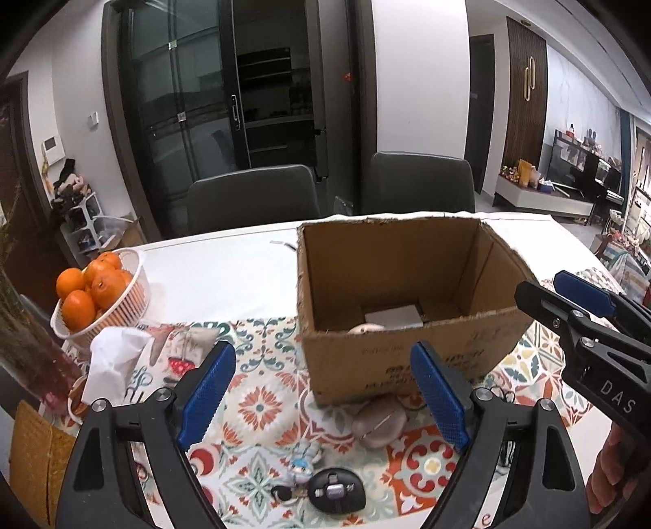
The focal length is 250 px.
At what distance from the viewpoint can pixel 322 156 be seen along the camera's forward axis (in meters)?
1.467

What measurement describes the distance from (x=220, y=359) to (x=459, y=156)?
1.655 metres

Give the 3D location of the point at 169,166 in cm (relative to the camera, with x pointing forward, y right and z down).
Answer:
(123.6, -95.6, -68.7)

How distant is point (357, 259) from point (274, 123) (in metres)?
3.053

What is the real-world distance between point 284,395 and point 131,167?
1.647m

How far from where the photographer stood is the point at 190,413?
6.3 cm

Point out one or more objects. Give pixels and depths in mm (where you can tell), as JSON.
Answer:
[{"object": "beige round case", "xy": [379, 423], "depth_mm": 214}, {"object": "open cardboard box", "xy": [407, 326]}, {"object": "small blue-haired figurine", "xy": [303, 468], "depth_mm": 185}]

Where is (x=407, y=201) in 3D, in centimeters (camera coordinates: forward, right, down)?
(72.3, 26.5, -23.5)

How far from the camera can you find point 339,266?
300 millimetres

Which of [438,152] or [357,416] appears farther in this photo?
[438,152]

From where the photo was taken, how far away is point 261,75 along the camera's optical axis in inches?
89.62

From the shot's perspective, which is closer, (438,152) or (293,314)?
(293,314)

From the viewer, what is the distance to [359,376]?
0.659ft

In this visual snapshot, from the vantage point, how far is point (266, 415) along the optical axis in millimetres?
251

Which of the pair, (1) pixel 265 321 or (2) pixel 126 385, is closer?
(2) pixel 126 385

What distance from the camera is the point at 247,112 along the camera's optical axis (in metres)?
2.582

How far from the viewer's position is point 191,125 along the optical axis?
1.097 m

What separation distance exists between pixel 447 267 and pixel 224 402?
0.339 m
